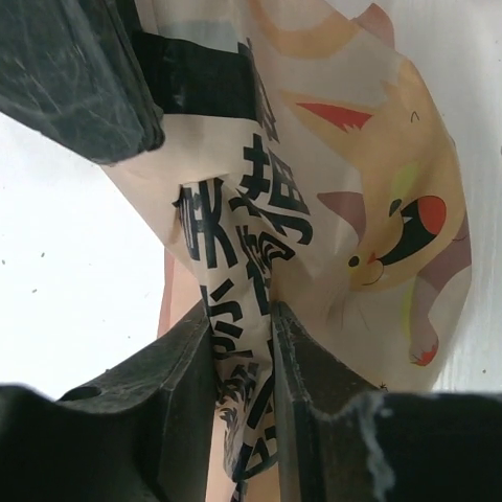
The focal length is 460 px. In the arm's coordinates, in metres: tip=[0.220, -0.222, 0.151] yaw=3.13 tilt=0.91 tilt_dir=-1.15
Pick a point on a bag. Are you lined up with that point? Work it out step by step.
Bag: at (362, 250)
Where the gripper would land, going straight down: (371, 265)
Error right in the image ≈ 0.026 m
Error up in the image ≈ 0.017 m
Image right, in the arm's axes = (cos(yaw), sin(yaw)) = (cos(3.13), sin(3.13)) = (-1.000, 0.012)
Image up, in the arm's axes = (-sin(yaw), cos(yaw)) = (-0.012, -1.000)
Move = error right × image right + error up × image up = 0.026 × (-1.000, 0.012) + 0.017 × (-0.012, -1.000) = (-0.026, -0.017) m
Goal = tip + move = (0.220, -0.222) + (-0.026, -0.017) = (0.194, -0.239) m
Length of the move = √((-0.026)² + (-0.017)²) = 0.031 m
Lined up (within 0.02 m)? 0.031 ≥ 0.02, so no
